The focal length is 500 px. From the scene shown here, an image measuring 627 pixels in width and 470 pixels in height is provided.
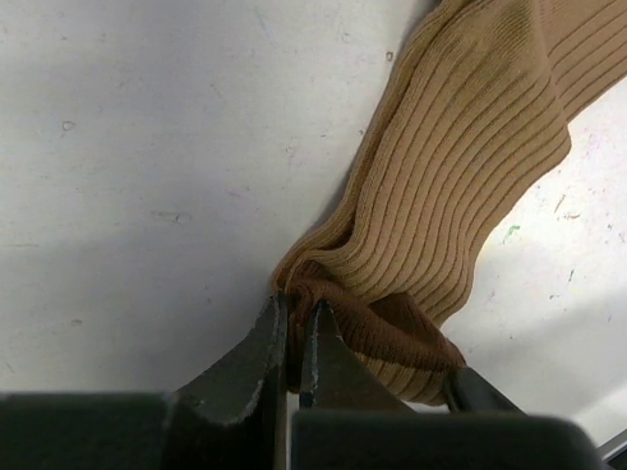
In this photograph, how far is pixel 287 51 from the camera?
0.128 m

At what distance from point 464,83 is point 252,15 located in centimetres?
7.2

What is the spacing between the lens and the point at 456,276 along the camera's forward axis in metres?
0.184

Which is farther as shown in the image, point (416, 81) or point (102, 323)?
point (416, 81)

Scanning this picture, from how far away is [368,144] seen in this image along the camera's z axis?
15.2 centimetres

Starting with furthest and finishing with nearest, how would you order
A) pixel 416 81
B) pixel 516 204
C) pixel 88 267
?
1. pixel 516 204
2. pixel 416 81
3. pixel 88 267

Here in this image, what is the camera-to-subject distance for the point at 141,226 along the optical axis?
125 mm

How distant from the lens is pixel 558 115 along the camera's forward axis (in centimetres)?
17.4

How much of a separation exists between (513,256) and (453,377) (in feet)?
0.292

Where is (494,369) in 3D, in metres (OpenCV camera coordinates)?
(0.091, 0.068, 0.247)

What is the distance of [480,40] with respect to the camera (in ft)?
0.496

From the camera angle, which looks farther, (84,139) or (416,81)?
(416,81)

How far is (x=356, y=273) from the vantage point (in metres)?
0.161

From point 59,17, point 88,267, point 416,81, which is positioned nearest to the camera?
point 59,17

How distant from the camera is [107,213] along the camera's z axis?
119 mm

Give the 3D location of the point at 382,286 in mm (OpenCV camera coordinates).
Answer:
(23, 18, 168)

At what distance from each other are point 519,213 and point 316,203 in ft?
0.339

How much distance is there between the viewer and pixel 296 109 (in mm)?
136

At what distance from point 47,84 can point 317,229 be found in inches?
3.17

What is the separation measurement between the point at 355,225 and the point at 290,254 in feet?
0.074

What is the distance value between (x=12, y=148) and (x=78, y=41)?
0.026 metres

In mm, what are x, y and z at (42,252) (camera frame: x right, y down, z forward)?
(-62, 4, 115)

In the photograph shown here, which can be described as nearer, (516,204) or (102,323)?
(102,323)
